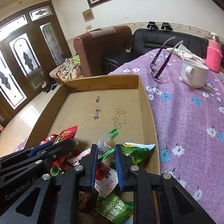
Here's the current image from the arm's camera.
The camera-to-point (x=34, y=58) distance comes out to 198.3 centimeters.
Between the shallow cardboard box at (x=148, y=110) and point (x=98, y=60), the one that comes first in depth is the shallow cardboard box at (x=148, y=110).
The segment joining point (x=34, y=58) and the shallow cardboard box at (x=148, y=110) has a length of 307.5 centimeters.
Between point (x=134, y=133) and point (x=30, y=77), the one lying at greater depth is point (x=30, y=77).
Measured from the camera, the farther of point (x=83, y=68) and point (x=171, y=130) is point (x=83, y=68).
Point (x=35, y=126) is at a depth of 17.0 centimeters.
